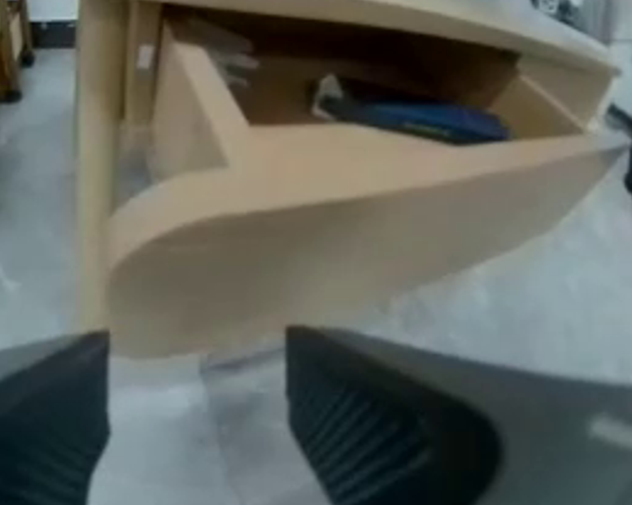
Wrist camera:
[request] What's the depth of pixel 8,250 in this frame?
1. 9.3 centimeters
2. 42.8 centimeters
3. 19.9 centimeters
4. 4.3 centimeters
[reply] 2
[request] Which of pixel 98,140 and pixel 396,103 is at the front, depth-wise?
1. pixel 396,103
2. pixel 98,140
[reply] 2
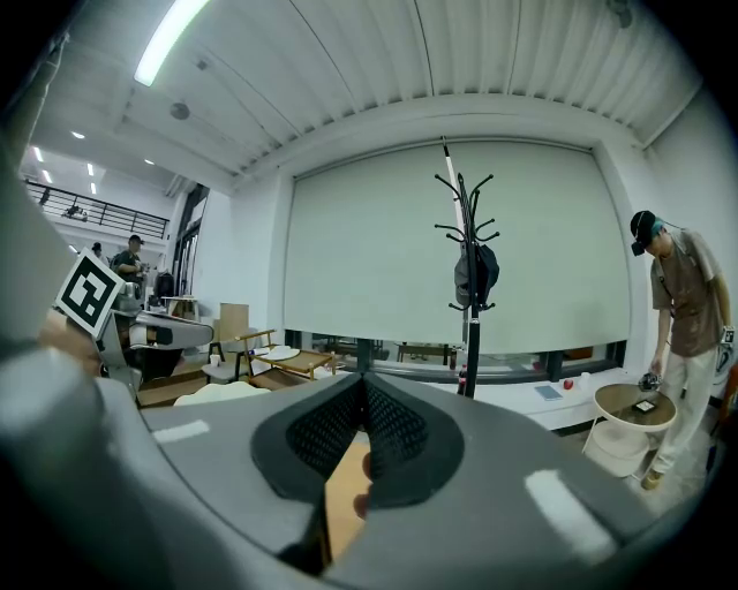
[request] What's the depth of pixel 296,247 in this frame?
1. 175.3 centimeters
2. 357.2 centimeters
[reply] 1
[request] Which of pixel 446,370 and pixel 477,393 is at the front, depth-wise?
1. pixel 477,393
2. pixel 446,370
[reply] 1
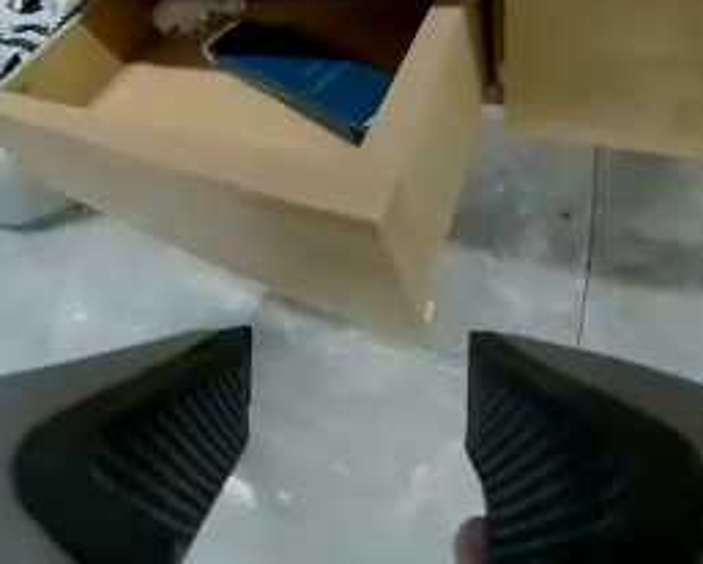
[request] What's the depth of pixel 671,69 in this frame?
1. 7.6 centimeters
2. 13.8 centimeters
[reply] 2
[request] Which of pixel 619,105 and pixel 701,247 is at the front, depth-wise?
1. pixel 701,247
2. pixel 619,105
[reply] 2
